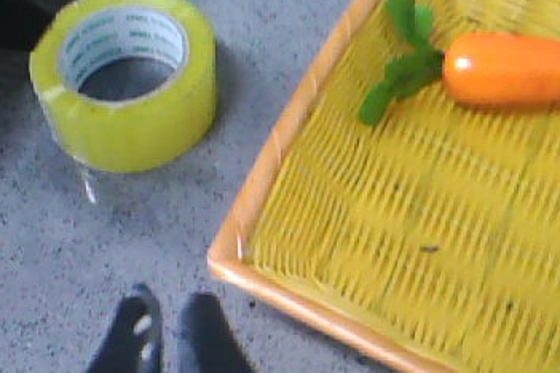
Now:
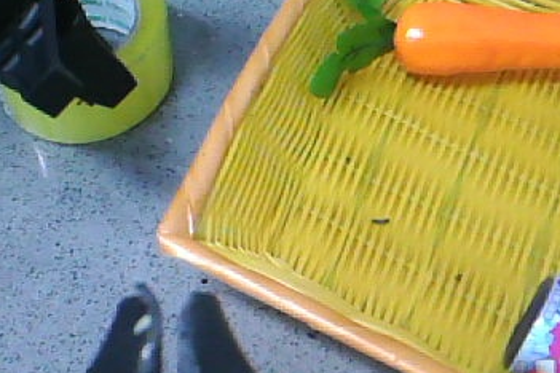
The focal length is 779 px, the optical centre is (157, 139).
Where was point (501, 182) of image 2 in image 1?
[553, 211]
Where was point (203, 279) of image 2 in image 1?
[251, 303]
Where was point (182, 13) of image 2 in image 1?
[229, 42]
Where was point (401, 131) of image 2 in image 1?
[450, 159]
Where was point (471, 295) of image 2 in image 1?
[523, 324]
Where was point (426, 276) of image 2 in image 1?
[477, 304]
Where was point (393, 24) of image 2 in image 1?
[441, 54]
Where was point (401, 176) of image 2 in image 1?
[450, 204]
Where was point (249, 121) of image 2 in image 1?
[298, 148]
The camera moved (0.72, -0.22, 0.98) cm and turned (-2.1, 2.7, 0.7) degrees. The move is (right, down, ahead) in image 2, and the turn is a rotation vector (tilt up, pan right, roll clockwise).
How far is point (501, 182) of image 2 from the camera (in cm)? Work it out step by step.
In image 1: (553, 211)
Lens distortion: small
Without the rotation = (553, 211) rotated by (2.1, -2.7, -0.7) degrees = (508, 177)
Disparity in x = 508 - 501 = 7 px, too small to triangulate
Depth by eye ~ 41.4 cm
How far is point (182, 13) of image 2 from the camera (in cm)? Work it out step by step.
In image 1: (229, 42)
Lens distortion: small
Without the rotation = (229, 42) rotated by (2.1, -2.7, -0.7) degrees = (191, 13)
Disparity in x = 191 - 182 = 9 px, too small to triangulate
Depth by eye ~ 51.3 cm
